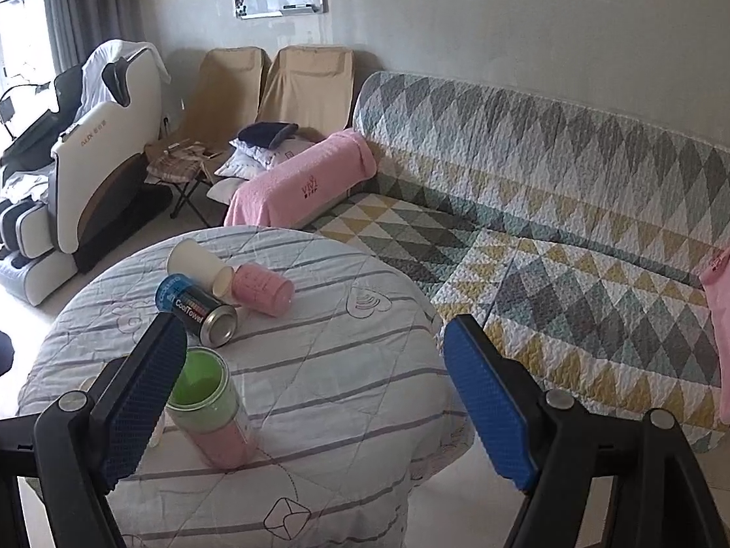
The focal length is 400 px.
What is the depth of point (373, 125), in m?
1.520
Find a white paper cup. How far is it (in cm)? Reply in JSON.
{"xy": [191, 261], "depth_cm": 58.1}
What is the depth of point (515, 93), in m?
1.266
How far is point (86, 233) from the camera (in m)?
1.781
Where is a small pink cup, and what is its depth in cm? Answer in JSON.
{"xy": [263, 291], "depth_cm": 52.5}
